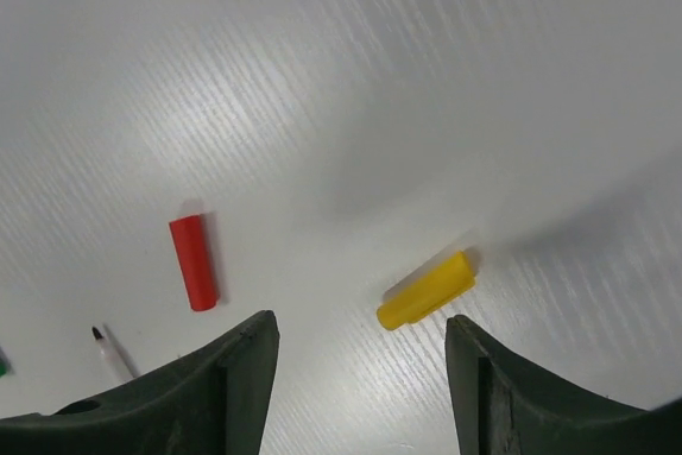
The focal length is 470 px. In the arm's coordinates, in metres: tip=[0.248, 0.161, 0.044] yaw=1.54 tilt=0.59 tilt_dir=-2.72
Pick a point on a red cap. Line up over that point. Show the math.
Red cap: pixel (187, 229)
Where the gripper would land: (398, 279)
Error right in the image ~ -0.086 m
Error up in the image ~ 0.015 m
Image right, in the arm's axes = (cos(yaw), sin(yaw)) = (cos(1.54), sin(1.54)) = (0.031, 1.000)
Image up, in the arm's axes = (-sin(yaw), cos(yaw)) = (-1.000, 0.031)
Move = error right * image right + error up * image up = -0.086 * (0.031, 1.000) + 0.015 * (-1.000, 0.031) = (-0.018, -0.086) m
New position = tip + move = (0.248, 0.161) + (-0.018, -0.086) = (0.230, 0.075) m
Length of the move = sqrt((-0.018)**2 + (-0.086)**2) = 0.088 m
Lined up already (within 0.02 m)? 0.088 >= 0.02, so no
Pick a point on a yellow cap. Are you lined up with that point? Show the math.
Yellow cap: pixel (450, 277)
Where the gripper would land: (398, 279)
Error right in the image ~ 0.022 m
Error up in the image ~ 0.006 m
Image right, in the arm's axes = (cos(yaw), sin(yaw)) = (cos(1.54), sin(1.54)) = (0.031, 1.000)
Image up, in the arm's axes = (-sin(yaw), cos(yaw)) = (-1.000, 0.031)
Move = error right * image right + error up * image up = 0.022 * (0.031, 1.000) + 0.006 * (-1.000, 0.031) = (-0.005, 0.022) m
New position = tip + move = (0.248, 0.161) + (-0.005, 0.022) = (0.243, 0.183) m
Length of the move = sqrt((-0.005)**2 + 0.022**2) = 0.023 m
Lined up (within 0.02 m)? 0.023 >= 0.02, so no
